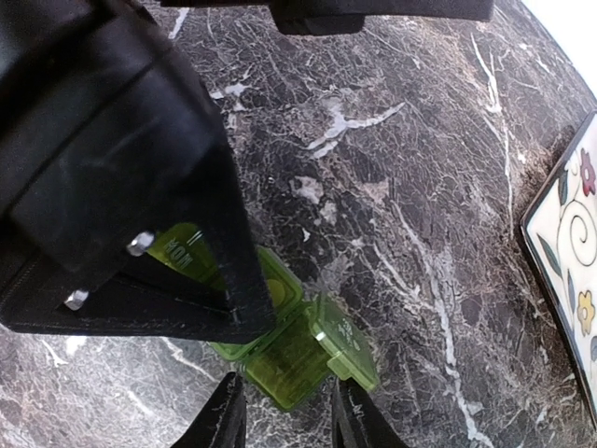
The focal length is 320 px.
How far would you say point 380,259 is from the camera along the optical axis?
15.1 cm

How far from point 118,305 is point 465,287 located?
0.164m

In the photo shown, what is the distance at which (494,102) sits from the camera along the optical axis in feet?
0.621

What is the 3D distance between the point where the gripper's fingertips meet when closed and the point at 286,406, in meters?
0.022

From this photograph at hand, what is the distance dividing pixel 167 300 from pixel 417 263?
12.1 centimetres

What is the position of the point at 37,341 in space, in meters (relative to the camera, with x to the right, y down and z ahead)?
(-0.124, 0.057, 0.116)

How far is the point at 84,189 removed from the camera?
3.6cm

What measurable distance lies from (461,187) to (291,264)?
0.359ft

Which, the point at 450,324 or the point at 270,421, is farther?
the point at 450,324

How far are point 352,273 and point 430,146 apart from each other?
3.51 inches

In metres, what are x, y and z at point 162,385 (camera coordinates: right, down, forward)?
(-0.057, 0.072, 0.123)

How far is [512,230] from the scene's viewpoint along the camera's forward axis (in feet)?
0.552

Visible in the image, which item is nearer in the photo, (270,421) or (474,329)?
(270,421)

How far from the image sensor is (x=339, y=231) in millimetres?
150

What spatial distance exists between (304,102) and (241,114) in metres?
0.035

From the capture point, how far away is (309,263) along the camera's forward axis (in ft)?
0.476

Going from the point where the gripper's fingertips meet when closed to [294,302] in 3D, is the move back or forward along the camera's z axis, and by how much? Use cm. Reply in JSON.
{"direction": "forward", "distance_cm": 2.3}

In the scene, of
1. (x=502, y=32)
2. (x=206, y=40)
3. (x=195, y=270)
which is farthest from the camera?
(x=502, y=32)

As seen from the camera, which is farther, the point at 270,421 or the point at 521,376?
the point at 521,376

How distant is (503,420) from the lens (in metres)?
0.142

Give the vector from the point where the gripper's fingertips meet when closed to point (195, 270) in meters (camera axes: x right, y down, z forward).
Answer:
(-0.035, -0.035, 0.019)

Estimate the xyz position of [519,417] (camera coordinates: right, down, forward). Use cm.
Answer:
(14.8, 12.5, 14.4)

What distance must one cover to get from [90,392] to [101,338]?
0.094 ft

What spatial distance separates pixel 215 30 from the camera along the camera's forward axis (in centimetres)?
16.5

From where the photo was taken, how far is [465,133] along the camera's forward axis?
17.7 cm

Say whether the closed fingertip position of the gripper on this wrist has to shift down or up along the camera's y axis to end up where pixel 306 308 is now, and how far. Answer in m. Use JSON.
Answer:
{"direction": "up", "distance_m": 0.020}

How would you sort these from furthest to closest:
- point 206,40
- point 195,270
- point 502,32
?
point 502,32, point 206,40, point 195,270
